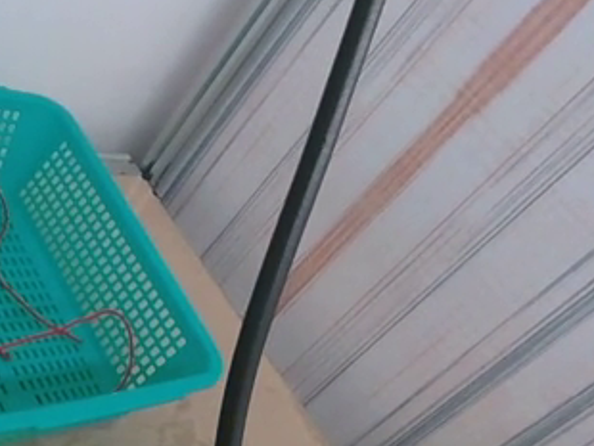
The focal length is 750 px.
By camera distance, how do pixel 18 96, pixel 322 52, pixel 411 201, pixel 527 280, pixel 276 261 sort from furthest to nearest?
1. pixel 322 52
2. pixel 411 201
3. pixel 527 280
4. pixel 18 96
5. pixel 276 261

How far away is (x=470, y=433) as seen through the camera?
0.80 m

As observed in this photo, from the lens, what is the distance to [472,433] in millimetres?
798

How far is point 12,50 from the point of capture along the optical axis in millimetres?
792

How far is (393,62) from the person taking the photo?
33.27 inches

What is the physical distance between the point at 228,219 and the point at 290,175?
0.11 m

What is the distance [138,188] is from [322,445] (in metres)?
0.39

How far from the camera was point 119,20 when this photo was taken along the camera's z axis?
859 mm

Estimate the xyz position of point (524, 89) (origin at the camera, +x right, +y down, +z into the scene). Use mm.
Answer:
(218, -128, 772)

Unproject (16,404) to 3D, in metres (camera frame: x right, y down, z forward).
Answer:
(-0.229, 0.148, 0.578)

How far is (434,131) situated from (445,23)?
0.356ft

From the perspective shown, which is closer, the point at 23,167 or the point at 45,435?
the point at 45,435

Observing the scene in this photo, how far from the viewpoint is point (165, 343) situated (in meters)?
0.64

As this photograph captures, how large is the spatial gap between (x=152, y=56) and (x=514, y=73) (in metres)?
0.43

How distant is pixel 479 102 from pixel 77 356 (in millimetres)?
473

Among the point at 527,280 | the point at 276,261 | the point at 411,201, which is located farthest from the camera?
the point at 411,201

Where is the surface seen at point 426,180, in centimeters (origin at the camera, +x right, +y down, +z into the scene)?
(13.5, -4.3, 82.5)

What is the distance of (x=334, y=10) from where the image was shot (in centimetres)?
88.0

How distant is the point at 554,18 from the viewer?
757 millimetres

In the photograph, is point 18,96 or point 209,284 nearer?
point 18,96

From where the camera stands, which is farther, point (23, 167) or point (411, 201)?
point (411, 201)

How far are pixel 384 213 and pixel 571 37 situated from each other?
0.25 meters

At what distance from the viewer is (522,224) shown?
0.77m
